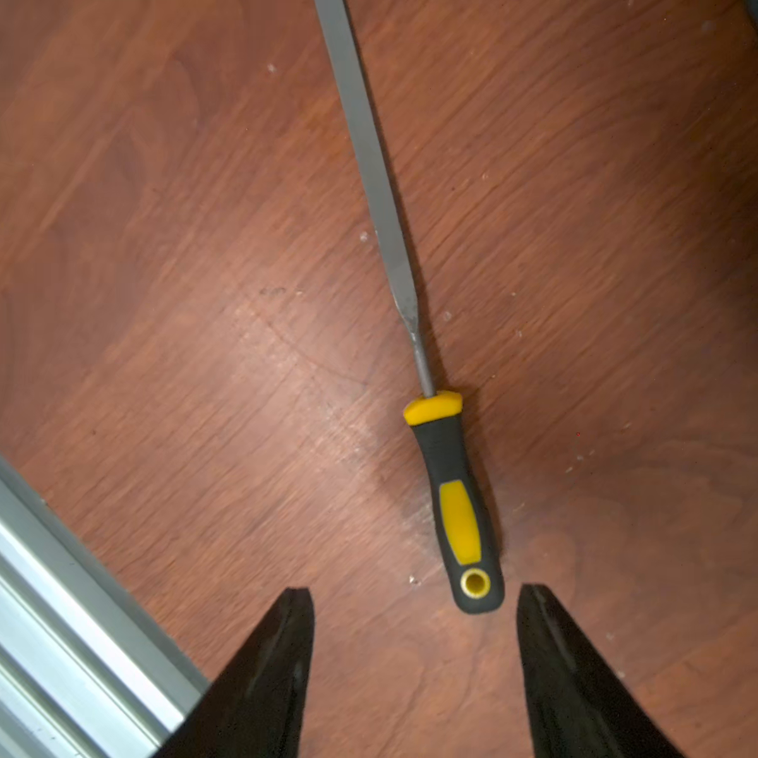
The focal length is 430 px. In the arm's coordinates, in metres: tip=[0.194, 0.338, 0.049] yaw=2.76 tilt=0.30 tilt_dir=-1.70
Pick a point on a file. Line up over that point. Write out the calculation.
File: at (449, 486)
Spot straight below the gripper: (433, 535)
Offset right in the image ≈ 0.005 m
Offset up in the image ≈ 0.015 m
Image right, in the arm's axes = (cos(yaw), sin(yaw)) = (cos(2.76), sin(2.76)) = (-0.928, 0.372)
Image up, in the arm's axes = (-sin(yaw), cos(yaw)) = (-0.372, -0.928)
Move = offset right × image right + offset up × image up = 0.005 × (-0.928, 0.372) + 0.015 × (-0.372, -0.928) = (-0.010, -0.012) m
Target = tip + move = (0.194, 0.338) + (-0.010, -0.012) = (0.184, 0.326) m
Distance to move = √((-0.010)² + (-0.012)²) = 0.016 m
Lined up already (within 0.02 m)? 0.016 < 0.02, so yes
